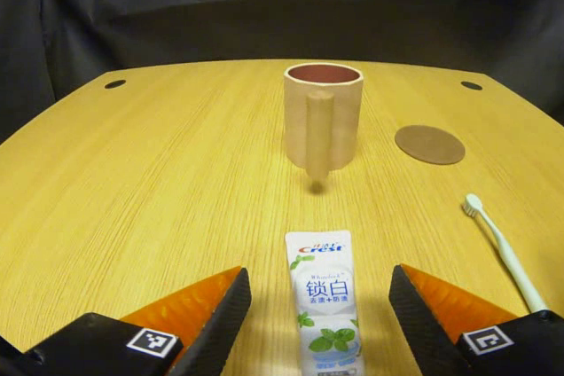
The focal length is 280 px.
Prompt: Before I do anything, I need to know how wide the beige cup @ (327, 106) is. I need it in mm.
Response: 66 millimetres

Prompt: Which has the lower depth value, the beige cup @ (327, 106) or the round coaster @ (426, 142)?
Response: the beige cup

